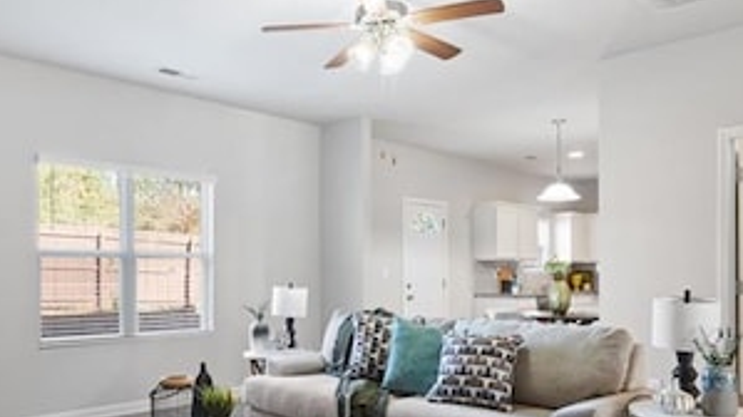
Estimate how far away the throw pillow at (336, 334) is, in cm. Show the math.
Opposite edges: (343, 309), (329, 366)
Physical size ≈ 38.4 cm
Size in the image = √((343 - 329)² + (366 - 309)²) = 59 px
Focal length ≈ 670 px
Distance = focal length · physical size / size in the image = 670 · 38.4 / 59 = 436.1 cm
